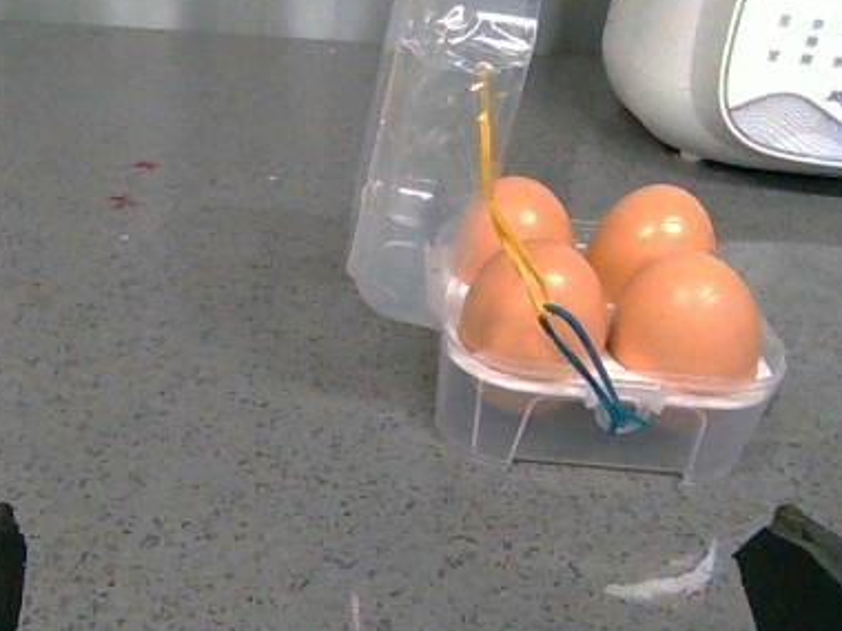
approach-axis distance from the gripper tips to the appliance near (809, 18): 14.3 in
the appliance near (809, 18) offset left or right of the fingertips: right 9.1 in
